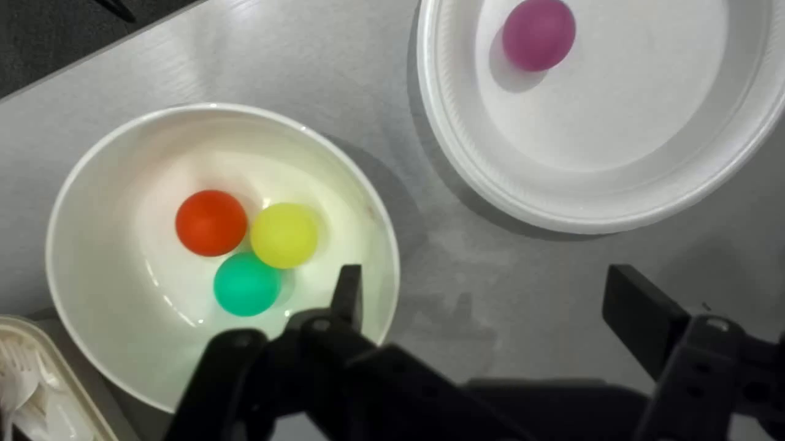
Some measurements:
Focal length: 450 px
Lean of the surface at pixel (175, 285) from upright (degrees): 62 degrees
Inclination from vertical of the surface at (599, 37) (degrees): 88 degrees
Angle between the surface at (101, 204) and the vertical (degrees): 17 degrees
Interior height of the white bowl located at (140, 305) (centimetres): 6.4 cm
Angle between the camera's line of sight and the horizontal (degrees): 74 degrees
